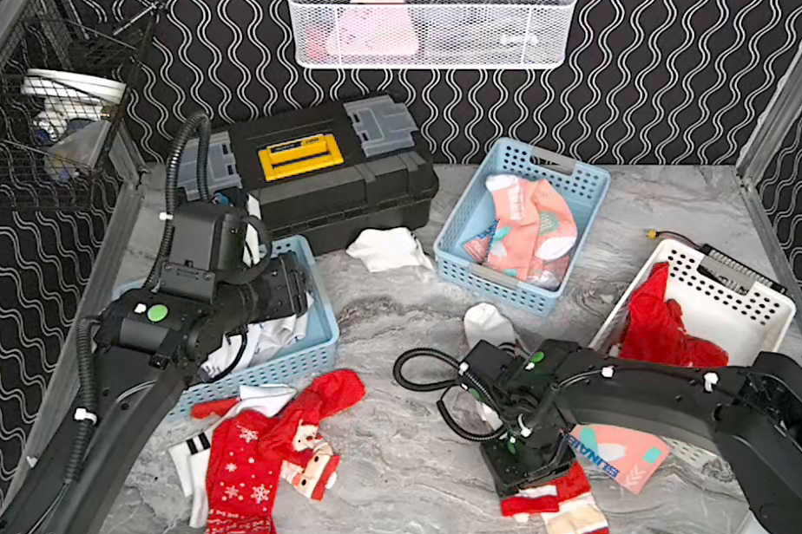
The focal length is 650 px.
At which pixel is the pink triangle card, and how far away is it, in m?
(377, 22), 0.882 m
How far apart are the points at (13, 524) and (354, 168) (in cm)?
66.3
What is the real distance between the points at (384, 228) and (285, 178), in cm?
19.6
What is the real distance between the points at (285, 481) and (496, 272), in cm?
42.7
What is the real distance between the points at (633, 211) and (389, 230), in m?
0.446
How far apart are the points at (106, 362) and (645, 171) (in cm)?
103.1
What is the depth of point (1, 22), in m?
0.851
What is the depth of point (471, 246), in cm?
109.3
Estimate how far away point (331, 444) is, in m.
0.895
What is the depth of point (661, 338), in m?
0.913
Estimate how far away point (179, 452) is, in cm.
88.3
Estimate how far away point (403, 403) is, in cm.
93.6
